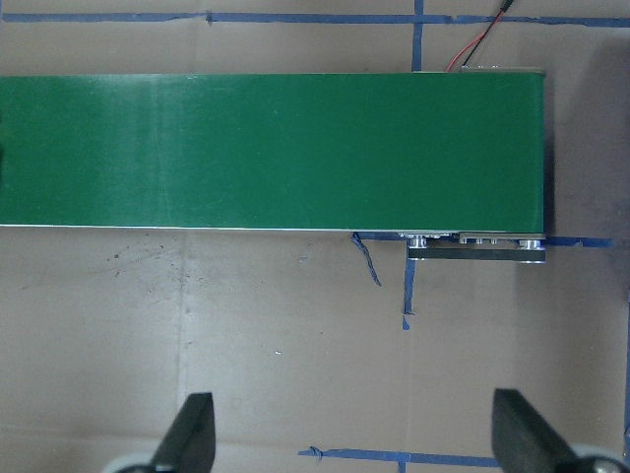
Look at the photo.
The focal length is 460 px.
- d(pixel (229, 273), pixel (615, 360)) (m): 0.424
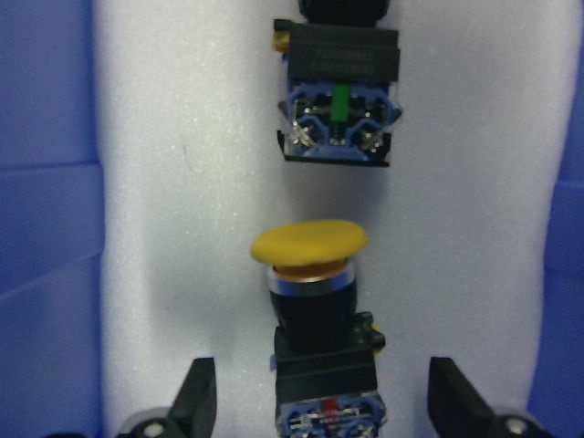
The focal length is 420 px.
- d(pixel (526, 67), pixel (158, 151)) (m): 0.138
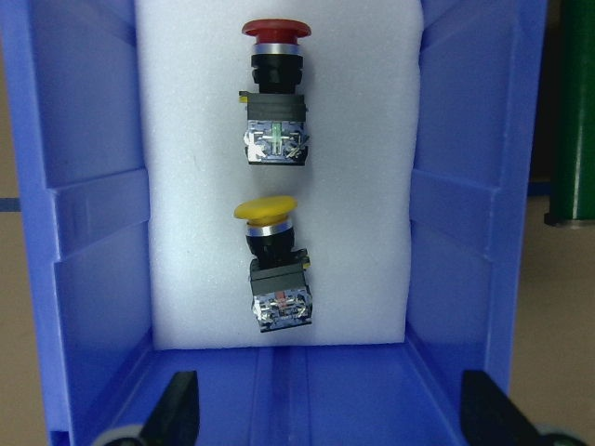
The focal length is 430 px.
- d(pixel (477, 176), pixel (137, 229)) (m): 0.193
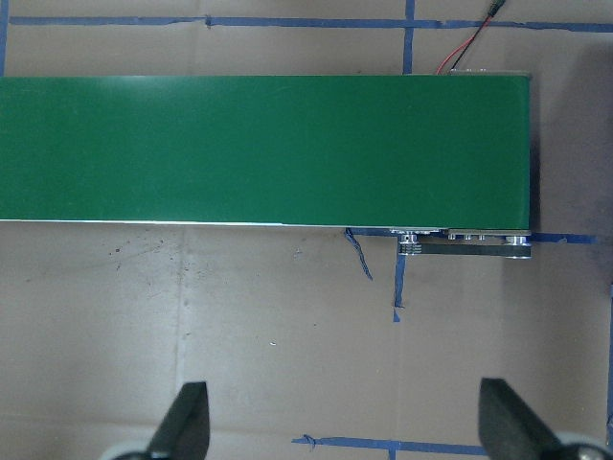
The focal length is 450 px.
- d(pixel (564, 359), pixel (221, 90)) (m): 0.467
